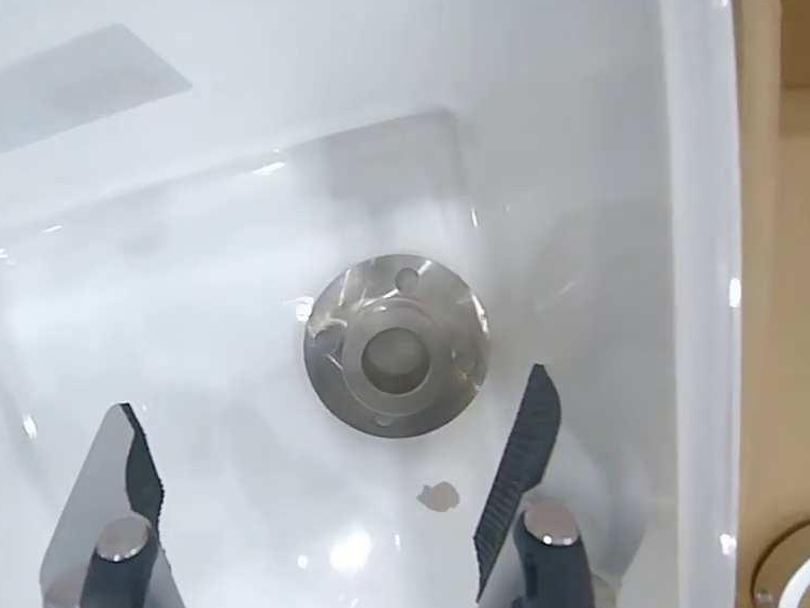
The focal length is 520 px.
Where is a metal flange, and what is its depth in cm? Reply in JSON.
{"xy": [396, 354], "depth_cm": 17.1}
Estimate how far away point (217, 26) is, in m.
0.149
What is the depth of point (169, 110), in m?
0.157
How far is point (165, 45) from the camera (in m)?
0.152
